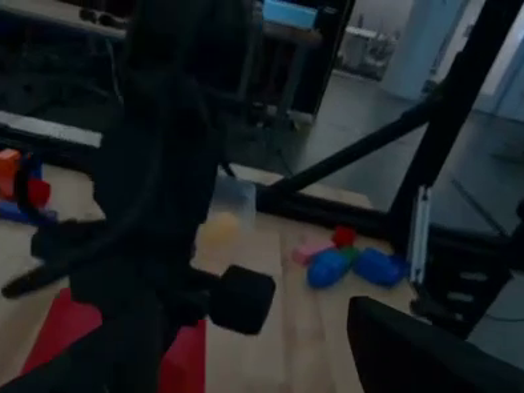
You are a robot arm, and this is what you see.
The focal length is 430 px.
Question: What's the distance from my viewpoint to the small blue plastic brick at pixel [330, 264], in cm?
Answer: 57 cm

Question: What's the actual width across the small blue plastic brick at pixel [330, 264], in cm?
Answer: 4 cm

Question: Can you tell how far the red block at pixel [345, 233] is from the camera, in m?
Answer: 0.66 m

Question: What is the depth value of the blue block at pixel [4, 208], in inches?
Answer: 21 in

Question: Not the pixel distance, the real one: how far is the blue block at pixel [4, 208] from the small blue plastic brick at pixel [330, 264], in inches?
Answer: 17 in

